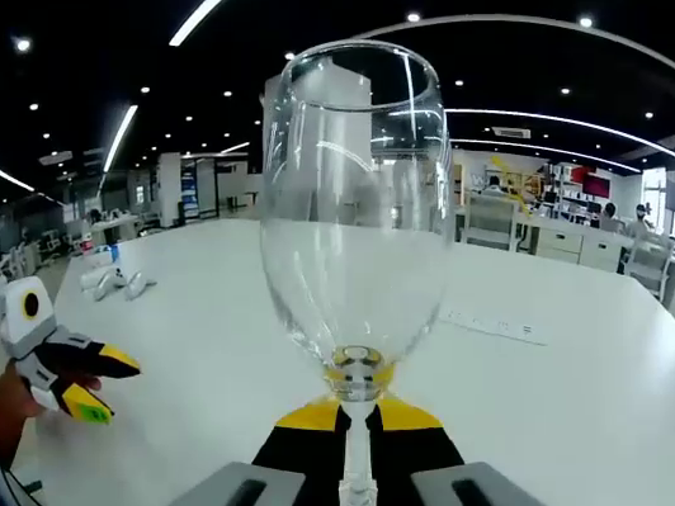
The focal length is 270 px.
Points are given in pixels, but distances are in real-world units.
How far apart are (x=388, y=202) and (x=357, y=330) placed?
42mm

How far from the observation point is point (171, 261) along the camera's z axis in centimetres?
78.1

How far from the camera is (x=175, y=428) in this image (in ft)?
0.616

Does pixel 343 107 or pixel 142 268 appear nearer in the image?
pixel 343 107

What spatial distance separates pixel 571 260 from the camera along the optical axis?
4.708 feet

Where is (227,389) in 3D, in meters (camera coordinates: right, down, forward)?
(-0.125, 0.149, 0.254)

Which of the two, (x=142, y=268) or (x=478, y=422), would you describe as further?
(x=142, y=268)

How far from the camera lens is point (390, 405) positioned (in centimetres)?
9.2

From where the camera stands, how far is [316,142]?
3.26 inches

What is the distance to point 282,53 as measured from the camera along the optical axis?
2664 mm

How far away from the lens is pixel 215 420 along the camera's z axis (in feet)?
0.682

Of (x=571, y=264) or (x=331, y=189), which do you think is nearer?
(x=331, y=189)

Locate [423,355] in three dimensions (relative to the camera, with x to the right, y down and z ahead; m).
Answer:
(0.108, 0.130, 0.311)

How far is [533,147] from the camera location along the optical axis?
4.077m

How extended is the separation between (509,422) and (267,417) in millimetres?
239

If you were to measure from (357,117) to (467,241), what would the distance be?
6.952 feet

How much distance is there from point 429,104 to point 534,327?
1.391ft
